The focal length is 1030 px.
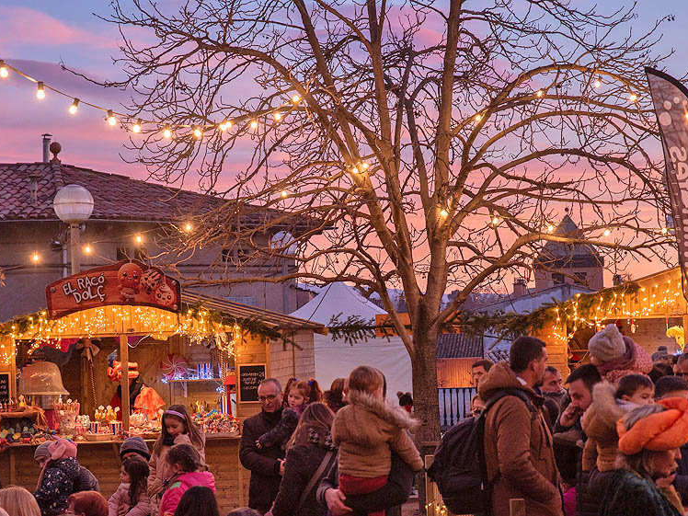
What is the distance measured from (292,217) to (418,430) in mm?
3030

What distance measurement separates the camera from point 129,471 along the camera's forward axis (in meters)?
7.42

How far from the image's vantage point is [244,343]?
45.2ft

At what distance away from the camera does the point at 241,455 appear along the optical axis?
8.25 m

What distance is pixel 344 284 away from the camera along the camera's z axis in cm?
1916

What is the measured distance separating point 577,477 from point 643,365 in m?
0.81

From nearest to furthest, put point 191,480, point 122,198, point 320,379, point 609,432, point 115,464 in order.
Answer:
point 609,432, point 191,480, point 115,464, point 320,379, point 122,198

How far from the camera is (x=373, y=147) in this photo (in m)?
12.2

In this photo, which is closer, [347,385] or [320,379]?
[347,385]

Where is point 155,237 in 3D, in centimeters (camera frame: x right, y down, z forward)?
(-423, -46, 2332)

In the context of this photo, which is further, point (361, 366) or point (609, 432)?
point (361, 366)

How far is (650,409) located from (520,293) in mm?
33434

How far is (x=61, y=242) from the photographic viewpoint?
66.2 ft

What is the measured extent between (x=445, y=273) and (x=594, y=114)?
8.53ft

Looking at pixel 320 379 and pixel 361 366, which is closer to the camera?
pixel 361 366

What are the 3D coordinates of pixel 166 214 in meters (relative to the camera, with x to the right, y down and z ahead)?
(-4.18, -1.02, 24.48)

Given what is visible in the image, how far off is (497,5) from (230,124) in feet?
13.0

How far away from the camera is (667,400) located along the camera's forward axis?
3.81 m

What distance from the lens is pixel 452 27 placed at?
12.7m

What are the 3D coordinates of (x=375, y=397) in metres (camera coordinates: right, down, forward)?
(0.16, 0.72, 5.36)

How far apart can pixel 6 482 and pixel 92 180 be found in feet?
44.4

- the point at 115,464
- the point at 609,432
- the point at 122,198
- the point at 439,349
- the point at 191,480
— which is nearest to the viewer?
the point at 609,432

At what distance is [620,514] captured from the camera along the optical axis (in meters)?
3.73
